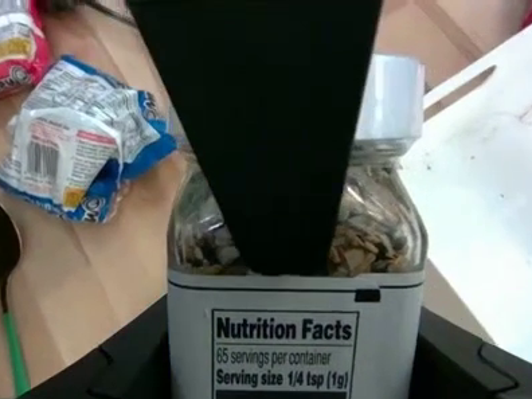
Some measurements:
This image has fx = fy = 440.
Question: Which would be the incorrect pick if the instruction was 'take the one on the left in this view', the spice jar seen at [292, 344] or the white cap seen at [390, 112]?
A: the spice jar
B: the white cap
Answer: B

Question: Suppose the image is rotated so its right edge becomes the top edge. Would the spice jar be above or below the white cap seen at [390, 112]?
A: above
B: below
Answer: B

